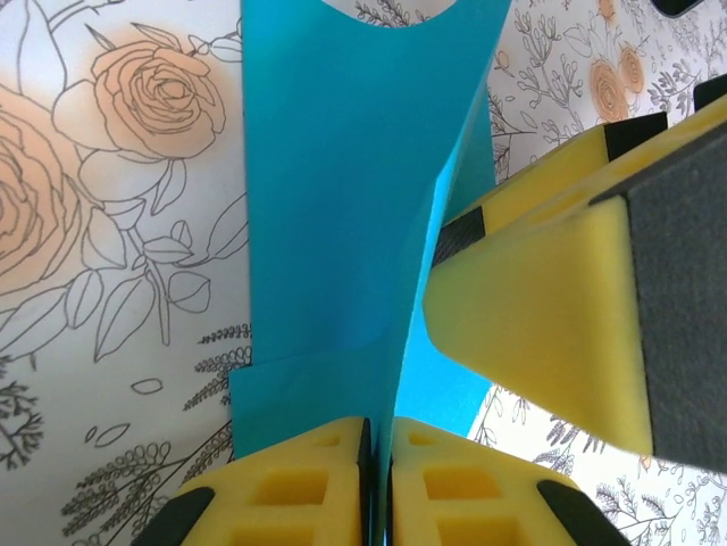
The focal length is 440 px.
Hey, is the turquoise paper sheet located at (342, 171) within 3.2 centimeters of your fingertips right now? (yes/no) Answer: No.
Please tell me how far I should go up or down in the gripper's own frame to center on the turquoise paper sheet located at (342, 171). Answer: 4.5 centimeters up.
